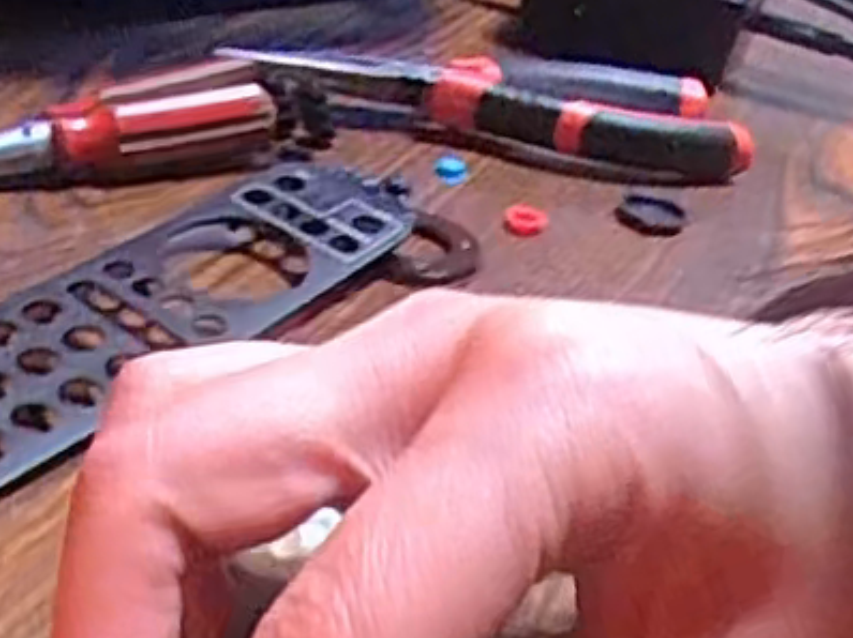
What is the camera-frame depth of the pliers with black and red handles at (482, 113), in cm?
36.7
